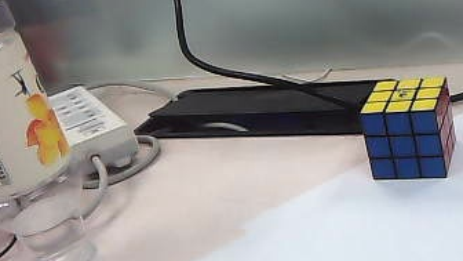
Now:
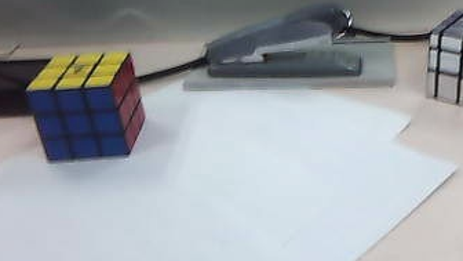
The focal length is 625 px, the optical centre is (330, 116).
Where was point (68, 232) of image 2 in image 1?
[403, 249]
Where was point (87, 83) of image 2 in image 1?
[413, 107]
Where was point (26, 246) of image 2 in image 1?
[368, 258]
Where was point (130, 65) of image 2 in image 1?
[446, 89]
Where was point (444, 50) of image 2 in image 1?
out of view
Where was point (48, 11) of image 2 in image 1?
[357, 37]
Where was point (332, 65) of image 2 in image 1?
out of view
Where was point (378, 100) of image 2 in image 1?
out of view
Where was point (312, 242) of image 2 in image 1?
out of view
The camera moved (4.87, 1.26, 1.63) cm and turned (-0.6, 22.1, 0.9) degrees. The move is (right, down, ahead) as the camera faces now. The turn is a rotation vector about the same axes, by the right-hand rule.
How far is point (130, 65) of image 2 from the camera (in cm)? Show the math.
In image 1: (446, 89)
Lens distortion: small
Without the rotation = (446, 89) rotated by (0.6, -22.1, -0.9) degrees = (201, 82)
Parallax in x = 201 - 130 = 71 px
Pixels from centre = 201 - 330 = -129 px
Depth = (focal length * move right - pixels from centre * move ahead) / parallax = (625 * 4.87 - (-129) * 1.63) / 71 = (3043.75 - (-210.27)) / 71 = 3254.02 / 71 = 45.8 cm
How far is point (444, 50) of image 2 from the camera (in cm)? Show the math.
In image 1: out of view, so can't triangulate
Depth by eye: about 47.8 cm
